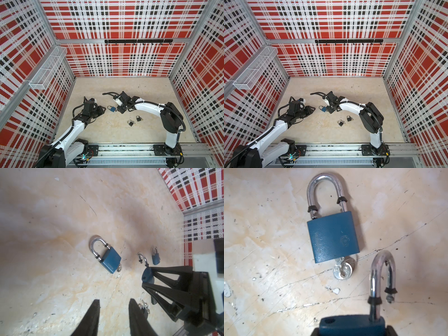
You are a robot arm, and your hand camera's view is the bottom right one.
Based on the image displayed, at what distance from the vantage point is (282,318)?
0.17 metres

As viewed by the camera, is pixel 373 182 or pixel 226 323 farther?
pixel 226 323

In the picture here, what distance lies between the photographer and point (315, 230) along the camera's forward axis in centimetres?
14.8

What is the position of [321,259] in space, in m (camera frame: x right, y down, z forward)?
(-0.012, 0.006, 0.148)

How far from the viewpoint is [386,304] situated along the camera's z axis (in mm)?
153

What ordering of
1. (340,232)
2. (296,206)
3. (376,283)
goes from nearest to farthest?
(376,283)
(340,232)
(296,206)

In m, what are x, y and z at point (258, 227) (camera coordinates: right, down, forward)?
(-0.081, -0.025, 0.174)

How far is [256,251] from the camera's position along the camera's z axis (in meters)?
0.17

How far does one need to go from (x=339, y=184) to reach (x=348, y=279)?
0.09m

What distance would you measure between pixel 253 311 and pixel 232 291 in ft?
0.10

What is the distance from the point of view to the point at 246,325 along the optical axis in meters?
0.18

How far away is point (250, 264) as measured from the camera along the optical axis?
17.6 cm

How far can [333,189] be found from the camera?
0.529ft

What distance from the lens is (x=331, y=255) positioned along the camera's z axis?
14.5cm

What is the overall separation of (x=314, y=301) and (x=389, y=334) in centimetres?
9.8

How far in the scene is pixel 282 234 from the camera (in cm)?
17.0

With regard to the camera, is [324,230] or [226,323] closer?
[324,230]

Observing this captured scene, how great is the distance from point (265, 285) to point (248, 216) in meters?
0.07

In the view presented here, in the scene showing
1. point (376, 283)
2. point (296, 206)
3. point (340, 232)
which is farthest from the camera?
point (296, 206)

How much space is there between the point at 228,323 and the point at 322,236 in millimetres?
137

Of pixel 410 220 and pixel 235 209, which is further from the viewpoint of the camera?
pixel 235 209

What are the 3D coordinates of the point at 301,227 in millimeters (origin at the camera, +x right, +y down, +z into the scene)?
(-35, -24, 167)

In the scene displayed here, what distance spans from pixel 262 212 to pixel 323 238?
0.08 metres
